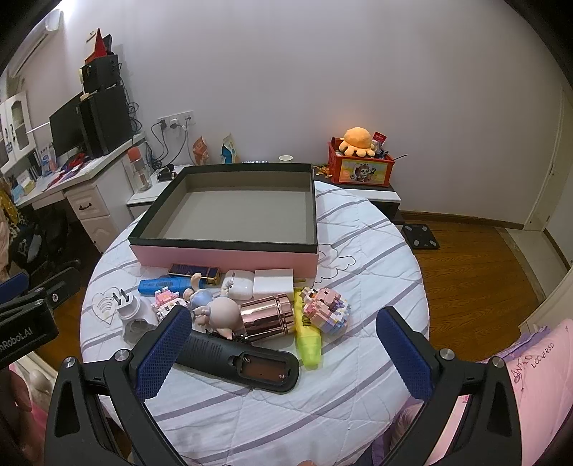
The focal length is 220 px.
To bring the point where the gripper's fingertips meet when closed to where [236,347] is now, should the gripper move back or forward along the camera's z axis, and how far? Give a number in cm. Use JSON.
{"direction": "forward", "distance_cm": 8.1}

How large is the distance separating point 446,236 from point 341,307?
1.66 m

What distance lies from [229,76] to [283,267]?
1144 mm

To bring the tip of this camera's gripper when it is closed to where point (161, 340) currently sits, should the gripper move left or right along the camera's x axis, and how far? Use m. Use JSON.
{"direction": "left", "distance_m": 0.051}

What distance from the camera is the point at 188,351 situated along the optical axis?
20.4 centimetres

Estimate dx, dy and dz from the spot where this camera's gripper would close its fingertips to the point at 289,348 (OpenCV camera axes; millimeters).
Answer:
(7, 77, 96)

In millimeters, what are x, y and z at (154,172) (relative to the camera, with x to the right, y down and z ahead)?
(-832, -479, 1211)

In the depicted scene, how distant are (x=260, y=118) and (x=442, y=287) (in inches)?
56.71

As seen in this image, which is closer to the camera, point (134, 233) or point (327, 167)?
point (134, 233)

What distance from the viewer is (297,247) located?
26.4 cm

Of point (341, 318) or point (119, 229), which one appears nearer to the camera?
point (341, 318)

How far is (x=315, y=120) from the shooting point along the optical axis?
1077 mm

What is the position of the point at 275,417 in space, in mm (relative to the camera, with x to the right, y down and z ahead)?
(-6, 167, 168)

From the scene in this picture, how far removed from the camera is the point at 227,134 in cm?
113.5

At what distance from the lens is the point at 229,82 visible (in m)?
0.92

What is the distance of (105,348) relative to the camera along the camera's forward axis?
20.4 cm

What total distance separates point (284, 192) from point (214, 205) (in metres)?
0.14

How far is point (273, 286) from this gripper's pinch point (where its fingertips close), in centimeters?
13.7

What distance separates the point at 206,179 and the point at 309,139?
898 millimetres

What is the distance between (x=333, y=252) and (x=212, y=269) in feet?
0.59

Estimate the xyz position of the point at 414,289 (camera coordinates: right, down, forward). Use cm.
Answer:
(18.9, 6.2, 27.0)

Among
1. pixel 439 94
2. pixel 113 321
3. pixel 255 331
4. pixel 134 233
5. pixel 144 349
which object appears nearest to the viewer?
pixel 144 349

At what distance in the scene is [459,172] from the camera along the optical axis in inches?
46.77

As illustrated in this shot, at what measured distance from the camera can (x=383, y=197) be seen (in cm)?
101.0

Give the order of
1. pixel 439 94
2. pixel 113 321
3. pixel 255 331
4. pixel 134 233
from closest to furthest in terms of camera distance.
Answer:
1. pixel 255 331
2. pixel 113 321
3. pixel 134 233
4. pixel 439 94

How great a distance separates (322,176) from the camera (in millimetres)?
1150

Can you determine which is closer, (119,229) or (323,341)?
(323,341)
